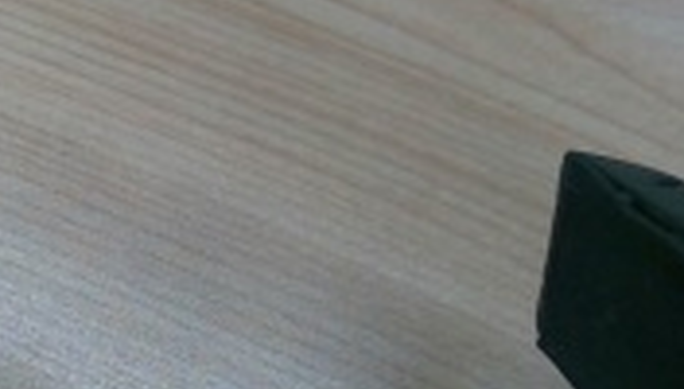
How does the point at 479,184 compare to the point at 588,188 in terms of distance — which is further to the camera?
the point at 479,184

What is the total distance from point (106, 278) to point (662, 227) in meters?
0.08

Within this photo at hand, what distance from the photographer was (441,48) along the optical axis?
0.515ft

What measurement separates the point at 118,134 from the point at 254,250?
3.1 centimetres

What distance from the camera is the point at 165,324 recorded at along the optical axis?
0.13m

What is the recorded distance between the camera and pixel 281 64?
15.0 cm

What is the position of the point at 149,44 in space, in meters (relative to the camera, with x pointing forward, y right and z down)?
(0.148, -0.034, -0.027)

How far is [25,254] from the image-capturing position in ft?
0.42

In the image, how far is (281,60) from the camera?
0.15 m

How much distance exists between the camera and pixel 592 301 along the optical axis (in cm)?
9.4

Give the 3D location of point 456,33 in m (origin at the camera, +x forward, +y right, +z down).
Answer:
(0.159, 0.020, -0.029)

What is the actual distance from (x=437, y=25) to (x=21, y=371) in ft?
0.31

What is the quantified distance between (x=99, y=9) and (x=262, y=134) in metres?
0.04

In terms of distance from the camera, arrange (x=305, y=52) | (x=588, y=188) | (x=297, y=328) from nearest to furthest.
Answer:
(x=588, y=188), (x=297, y=328), (x=305, y=52)

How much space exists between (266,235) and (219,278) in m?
0.01

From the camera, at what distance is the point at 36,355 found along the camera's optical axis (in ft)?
0.40

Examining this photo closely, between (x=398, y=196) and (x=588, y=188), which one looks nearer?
(x=588, y=188)

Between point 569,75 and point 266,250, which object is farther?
point 569,75

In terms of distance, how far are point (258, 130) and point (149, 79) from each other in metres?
0.02

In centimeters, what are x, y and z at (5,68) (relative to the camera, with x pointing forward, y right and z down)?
(14.1, -5.9, -2.2)

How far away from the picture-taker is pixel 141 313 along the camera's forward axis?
0.417ft

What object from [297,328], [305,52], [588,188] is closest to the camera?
[588,188]

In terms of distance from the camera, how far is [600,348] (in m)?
0.09
